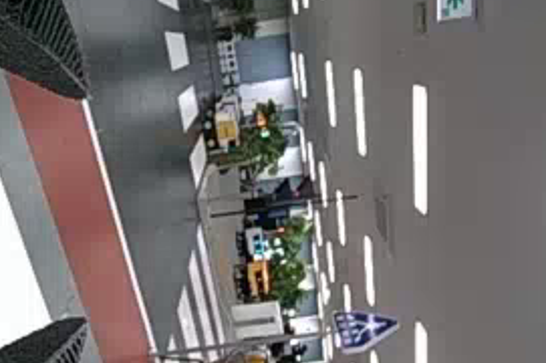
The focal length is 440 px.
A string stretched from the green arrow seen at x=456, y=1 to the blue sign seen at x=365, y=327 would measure 2.41 m.
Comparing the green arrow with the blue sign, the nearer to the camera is the green arrow.
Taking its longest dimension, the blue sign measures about 0.45 m.
